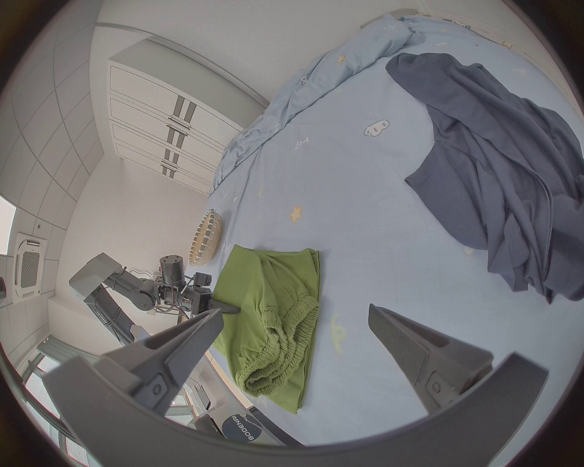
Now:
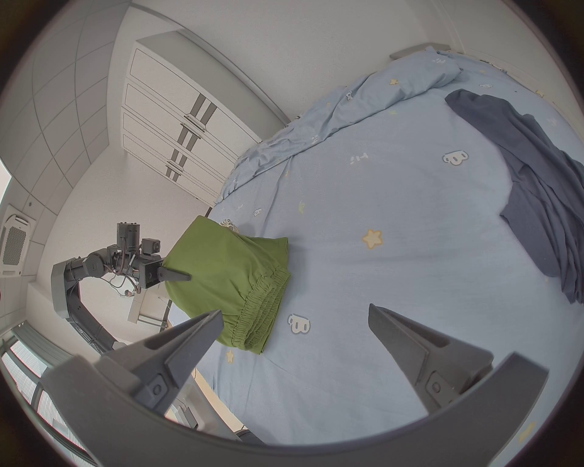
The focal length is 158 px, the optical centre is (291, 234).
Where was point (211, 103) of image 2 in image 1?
[190, 102]
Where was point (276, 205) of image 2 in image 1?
[246, 192]
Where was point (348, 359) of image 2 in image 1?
hidden
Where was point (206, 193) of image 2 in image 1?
[202, 184]
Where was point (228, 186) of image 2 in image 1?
[216, 177]
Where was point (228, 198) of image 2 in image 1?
[218, 189]
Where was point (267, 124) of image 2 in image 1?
[248, 112]
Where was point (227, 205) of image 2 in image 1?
[217, 195]
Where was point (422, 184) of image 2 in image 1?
[339, 160]
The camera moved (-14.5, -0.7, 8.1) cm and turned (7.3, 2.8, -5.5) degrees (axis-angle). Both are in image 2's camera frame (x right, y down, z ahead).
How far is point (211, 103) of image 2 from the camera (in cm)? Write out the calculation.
Match in image 1: (190, 102)
Lens distortion: too large to triangulate
Depth ~ 93.3 cm
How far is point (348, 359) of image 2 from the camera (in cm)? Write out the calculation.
Match in image 1: hidden, so can't triangulate
Depth ~ 18.2 cm
